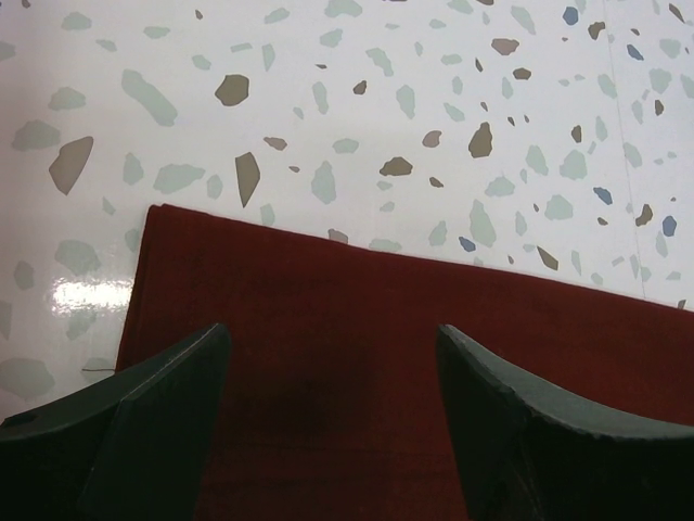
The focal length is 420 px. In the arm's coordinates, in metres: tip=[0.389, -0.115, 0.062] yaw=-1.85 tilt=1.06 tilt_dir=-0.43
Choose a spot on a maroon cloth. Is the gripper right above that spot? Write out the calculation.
Maroon cloth: pixel (331, 428)
Going straight down, the gripper lands at: (306, 337)
Gap right in the picture: about 0.013 m
Gap up in the picture: about -0.040 m
Picture right, in the arm's axes = (cos(yaw), sin(yaw)) = (cos(-1.85), sin(-1.85)) = (-0.276, -0.961)
Picture up, in the arm's axes = (-sin(yaw), cos(yaw)) = (0.961, -0.276)
Move = gap right * picture right + gap up * picture up = 0.013 * (-0.276, -0.961) + (-0.040) * (0.961, -0.276) = (-0.042, -0.001) m
Goal = tip + move = (0.389, -0.115) + (-0.042, -0.001) = (0.347, -0.116) m
Length of the move = sqrt((-0.042)^2 + (-0.001)^2) = 0.042 m
Lined up (within 0.02 m)? 0.042 >= 0.02, so no
